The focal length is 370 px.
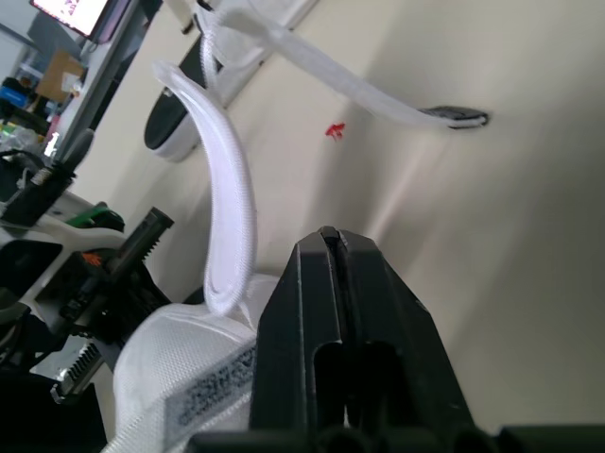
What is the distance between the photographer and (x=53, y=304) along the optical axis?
0.207 meters

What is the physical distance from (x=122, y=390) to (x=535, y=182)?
17.5cm

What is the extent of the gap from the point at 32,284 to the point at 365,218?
0.196 m

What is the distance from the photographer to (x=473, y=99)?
0.140 meters

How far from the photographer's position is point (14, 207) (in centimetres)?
21.8

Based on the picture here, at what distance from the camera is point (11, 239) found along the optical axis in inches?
7.76

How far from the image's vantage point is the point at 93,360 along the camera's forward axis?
0.721ft

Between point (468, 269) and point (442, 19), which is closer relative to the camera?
point (468, 269)

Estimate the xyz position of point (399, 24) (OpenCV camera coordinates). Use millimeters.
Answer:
(49, -104, 186)

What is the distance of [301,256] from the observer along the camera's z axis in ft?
0.249

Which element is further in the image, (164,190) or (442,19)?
(164,190)

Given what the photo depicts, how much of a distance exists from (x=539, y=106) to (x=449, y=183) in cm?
3.8

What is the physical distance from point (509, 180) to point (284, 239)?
108 mm

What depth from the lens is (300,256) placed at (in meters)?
0.076

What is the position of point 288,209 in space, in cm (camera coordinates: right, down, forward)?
(-0.8, -1.0, 19.7)

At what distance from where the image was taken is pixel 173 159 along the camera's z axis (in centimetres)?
32.2

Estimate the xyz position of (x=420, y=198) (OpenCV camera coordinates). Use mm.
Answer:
(45, -11, 143)

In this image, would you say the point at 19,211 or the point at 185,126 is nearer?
the point at 19,211

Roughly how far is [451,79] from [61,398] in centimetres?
26.8

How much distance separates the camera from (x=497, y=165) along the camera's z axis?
0.125m

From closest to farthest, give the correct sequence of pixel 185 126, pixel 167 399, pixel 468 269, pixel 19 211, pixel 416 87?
1. pixel 167 399
2. pixel 468 269
3. pixel 416 87
4. pixel 19 211
5. pixel 185 126

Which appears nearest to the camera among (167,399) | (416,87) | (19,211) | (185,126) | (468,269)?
(167,399)

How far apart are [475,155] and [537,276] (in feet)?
0.159
